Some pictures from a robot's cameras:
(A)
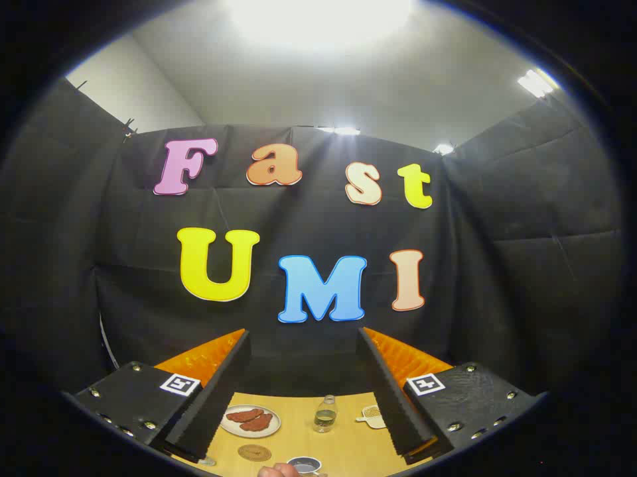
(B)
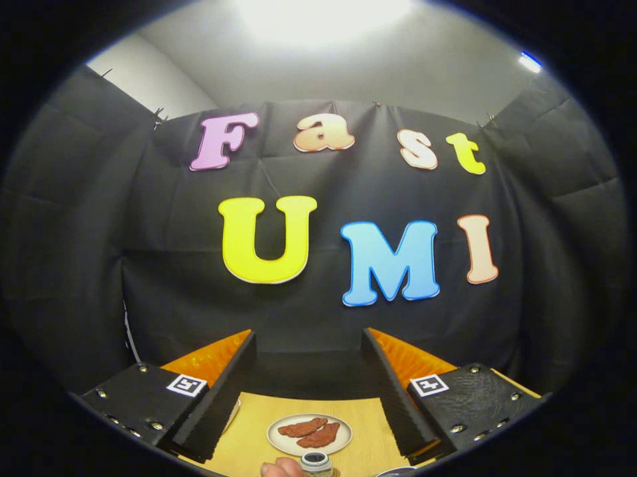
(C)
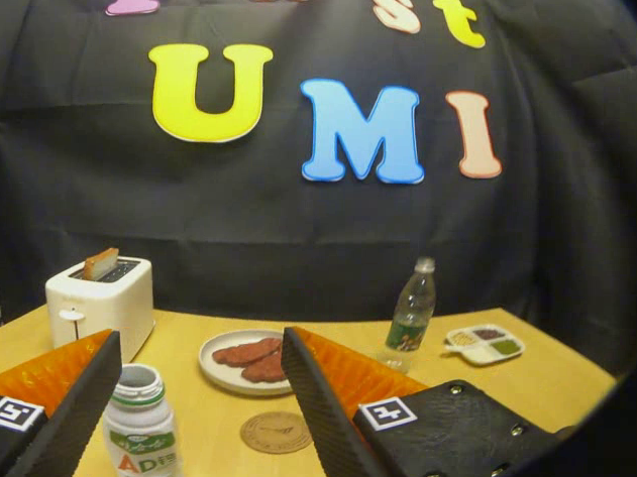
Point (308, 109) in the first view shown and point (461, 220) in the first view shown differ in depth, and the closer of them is point (461, 220) in the first view shown.
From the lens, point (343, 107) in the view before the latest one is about 820 millimeters away.
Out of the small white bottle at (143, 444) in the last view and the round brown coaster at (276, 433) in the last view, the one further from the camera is the round brown coaster.
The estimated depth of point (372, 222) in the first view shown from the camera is 885 millimeters.
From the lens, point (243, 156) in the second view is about 733 millimeters away.
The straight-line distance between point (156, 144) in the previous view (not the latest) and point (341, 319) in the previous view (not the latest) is 1177 millimeters.
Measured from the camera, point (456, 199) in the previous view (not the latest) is 709 millimeters away.
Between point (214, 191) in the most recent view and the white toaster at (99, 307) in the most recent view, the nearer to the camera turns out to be the white toaster at (99, 307) in the most recent view.
